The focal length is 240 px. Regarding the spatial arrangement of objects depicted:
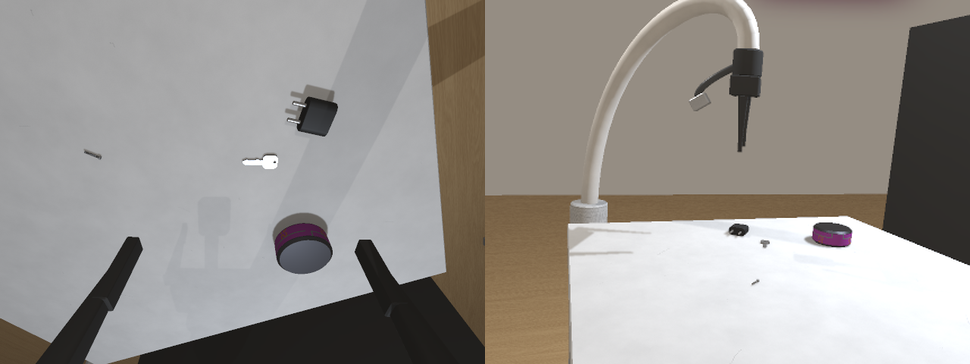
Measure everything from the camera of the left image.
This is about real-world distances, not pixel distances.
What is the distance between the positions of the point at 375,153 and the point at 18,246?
565 mm

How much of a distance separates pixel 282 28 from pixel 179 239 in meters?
0.320

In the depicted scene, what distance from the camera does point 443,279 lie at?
71.17 inches

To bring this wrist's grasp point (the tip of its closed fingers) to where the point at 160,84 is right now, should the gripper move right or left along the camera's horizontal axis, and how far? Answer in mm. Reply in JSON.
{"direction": "left", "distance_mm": 90}

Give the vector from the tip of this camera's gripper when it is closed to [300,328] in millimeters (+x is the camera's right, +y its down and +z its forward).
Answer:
(148, 351, 509)

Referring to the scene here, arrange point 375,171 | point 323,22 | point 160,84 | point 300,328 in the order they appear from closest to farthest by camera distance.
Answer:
1. point 323,22
2. point 160,84
3. point 375,171
4. point 300,328

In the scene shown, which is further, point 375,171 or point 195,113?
point 375,171

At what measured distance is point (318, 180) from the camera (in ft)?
1.065

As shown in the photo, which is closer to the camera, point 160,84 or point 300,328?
point 160,84

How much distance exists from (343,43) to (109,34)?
0.761ft

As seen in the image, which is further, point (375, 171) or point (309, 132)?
point (375, 171)

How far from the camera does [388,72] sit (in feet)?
0.823

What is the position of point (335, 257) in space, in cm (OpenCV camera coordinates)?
(16.1, 13.1, 41.0)

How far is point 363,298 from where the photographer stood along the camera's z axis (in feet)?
1.963

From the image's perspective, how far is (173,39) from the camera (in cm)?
23.3

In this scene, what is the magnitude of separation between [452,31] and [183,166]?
125.1 centimetres

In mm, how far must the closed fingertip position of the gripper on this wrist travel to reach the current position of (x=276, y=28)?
217

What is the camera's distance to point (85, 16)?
0.223m

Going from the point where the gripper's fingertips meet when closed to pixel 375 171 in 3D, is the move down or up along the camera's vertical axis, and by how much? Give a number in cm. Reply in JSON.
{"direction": "up", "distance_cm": 4.3}

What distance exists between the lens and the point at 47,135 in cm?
28.7

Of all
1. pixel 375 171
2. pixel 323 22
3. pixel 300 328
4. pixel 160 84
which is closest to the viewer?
pixel 323 22

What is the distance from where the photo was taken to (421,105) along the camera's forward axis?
270mm

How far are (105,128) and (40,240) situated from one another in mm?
248

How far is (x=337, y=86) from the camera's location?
0.849 feet

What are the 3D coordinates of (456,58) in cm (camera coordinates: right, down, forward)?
(89.7, -51.9, 99.2)

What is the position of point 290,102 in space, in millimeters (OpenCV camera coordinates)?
(54, -90, 267)

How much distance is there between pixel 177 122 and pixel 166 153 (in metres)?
0.045
